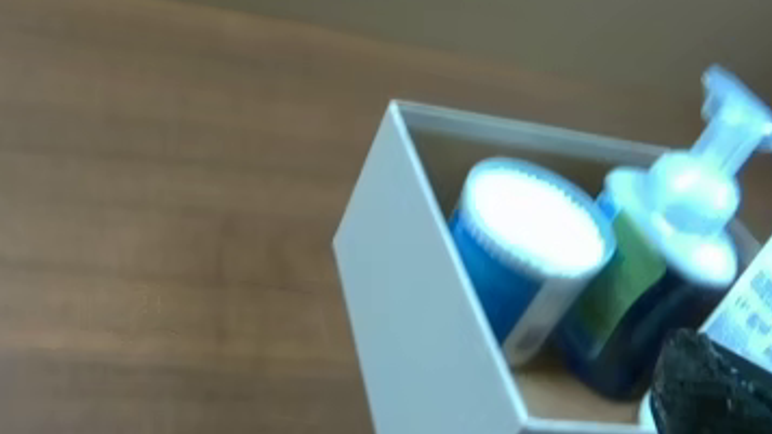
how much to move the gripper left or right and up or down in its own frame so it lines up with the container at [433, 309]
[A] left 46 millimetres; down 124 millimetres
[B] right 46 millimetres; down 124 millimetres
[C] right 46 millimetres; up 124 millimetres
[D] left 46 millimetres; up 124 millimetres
B
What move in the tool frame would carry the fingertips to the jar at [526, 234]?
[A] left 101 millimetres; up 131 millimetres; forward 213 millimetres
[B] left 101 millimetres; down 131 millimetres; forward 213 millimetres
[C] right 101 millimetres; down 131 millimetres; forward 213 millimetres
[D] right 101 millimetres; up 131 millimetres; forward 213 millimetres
C
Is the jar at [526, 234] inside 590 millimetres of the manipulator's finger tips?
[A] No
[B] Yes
B
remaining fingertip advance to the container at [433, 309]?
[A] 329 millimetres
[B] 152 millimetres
B
